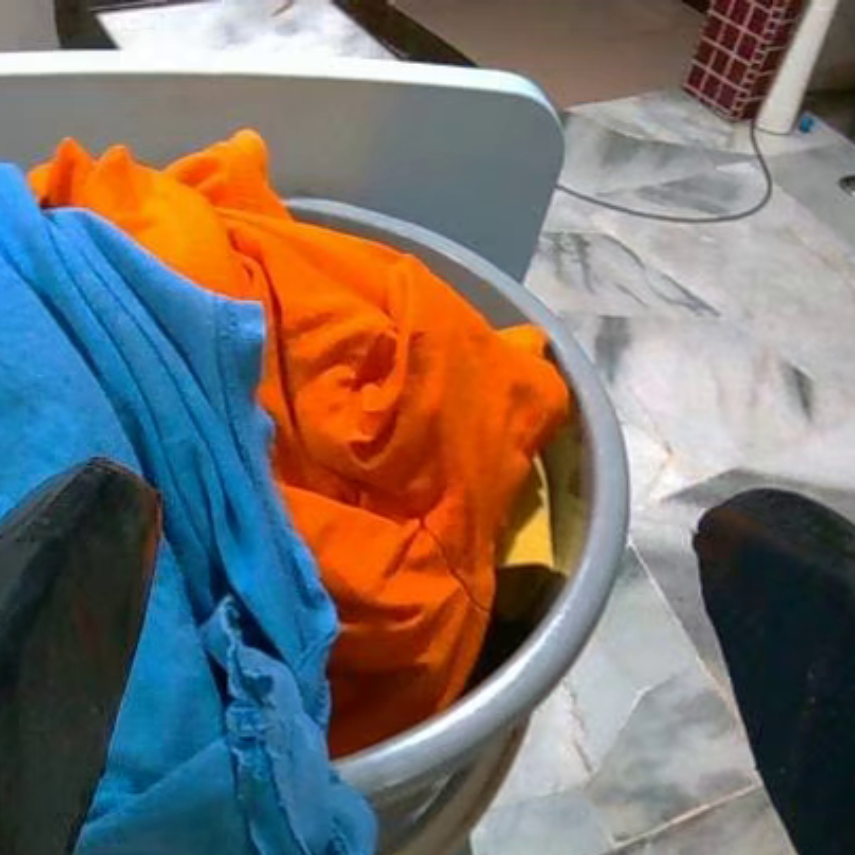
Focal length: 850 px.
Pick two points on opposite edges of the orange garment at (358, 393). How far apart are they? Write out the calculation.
Real size ≈ 22.9 cm
Edges: (224, 142), (484, 630)
Apparent size = √((484 - 224)² + (630 - 142)²) = 553 px
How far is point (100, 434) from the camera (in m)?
0.26
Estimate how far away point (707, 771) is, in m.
0.88
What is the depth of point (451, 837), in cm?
37.7
